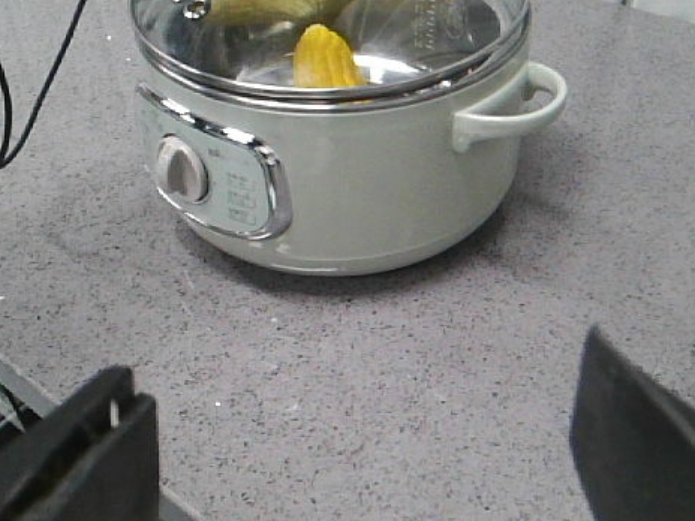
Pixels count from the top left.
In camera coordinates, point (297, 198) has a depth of 392 mm.
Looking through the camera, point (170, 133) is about 402 mm away.
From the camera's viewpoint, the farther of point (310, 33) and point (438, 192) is point (310, 33).
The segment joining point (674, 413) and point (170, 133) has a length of 350 mm.
